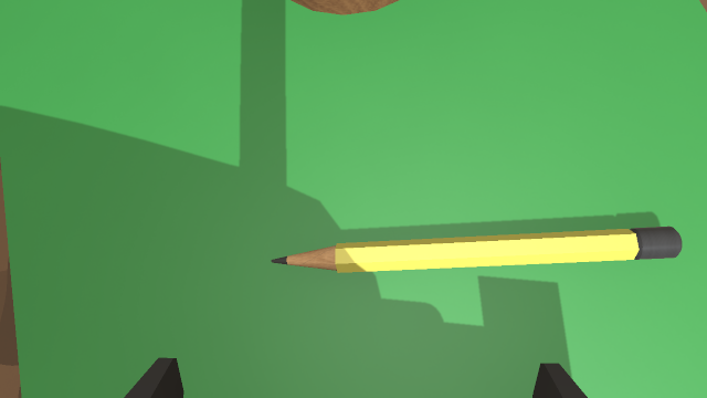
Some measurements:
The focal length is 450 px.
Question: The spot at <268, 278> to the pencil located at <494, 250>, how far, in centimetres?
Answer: About 7.6 centimetres.

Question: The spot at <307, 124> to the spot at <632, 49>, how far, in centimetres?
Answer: About 12.1 centimetres.

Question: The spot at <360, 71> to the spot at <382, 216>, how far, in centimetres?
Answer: About 5.7 centimetres.

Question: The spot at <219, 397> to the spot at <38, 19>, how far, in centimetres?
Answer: About 17.8 centimetres.

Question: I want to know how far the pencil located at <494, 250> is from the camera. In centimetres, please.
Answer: Depth: 14.2 centimetres.

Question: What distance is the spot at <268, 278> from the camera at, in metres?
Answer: Around 0.158 metres.

